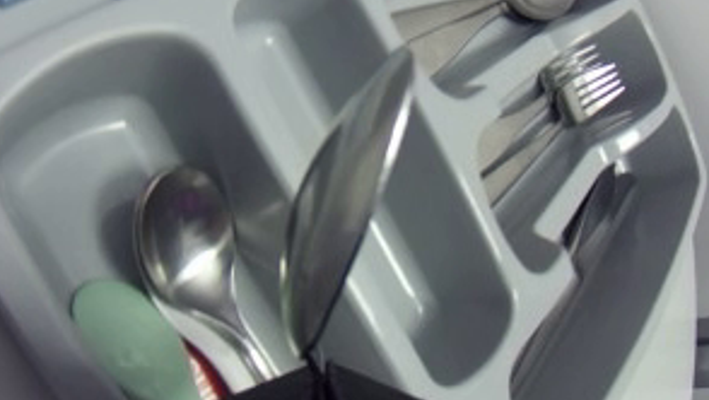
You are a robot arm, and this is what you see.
Input: Less than 30 cm between the lens and the spot at (203,189)? Return a boolean.
Output: true
Input: I want to know how far the spot at (343,220) is from the camera. Use centimeters. Reply in plain English.
Output: It's roughly 9.5 cm from the lens.
Input: How much deeper does the spot at (184,297) sit in the image than the spot at (116,37)? Use centimeters. Reply in plain English.
Output: By about 2.2 cm.
Input: Please tell me the depth of the spot at (702,215) as seen from the camera. Use centimeters. Reply in plain English.
Output: 60.8 cm from the camera.
Input: Am I right that the spot at (548,210) is closer to the camera than the spot at (293,20), or not? Return a boolean.
Output: false
